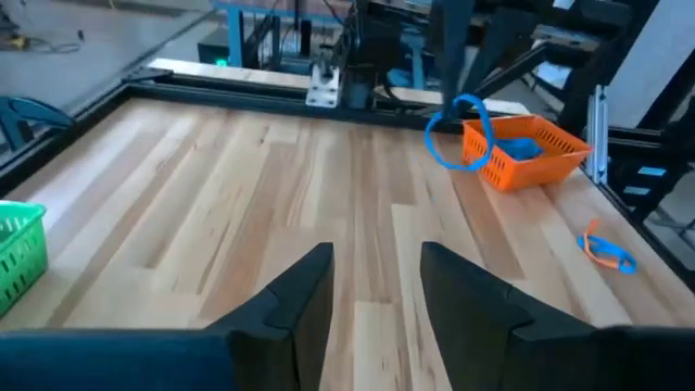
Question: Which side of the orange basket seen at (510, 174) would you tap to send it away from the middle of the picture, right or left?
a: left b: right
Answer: a

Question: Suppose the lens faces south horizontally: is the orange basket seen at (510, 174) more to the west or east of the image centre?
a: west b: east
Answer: a

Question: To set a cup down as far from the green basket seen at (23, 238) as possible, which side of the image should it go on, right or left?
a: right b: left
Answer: a

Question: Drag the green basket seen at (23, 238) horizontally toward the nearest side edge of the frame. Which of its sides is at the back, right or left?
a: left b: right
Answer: b

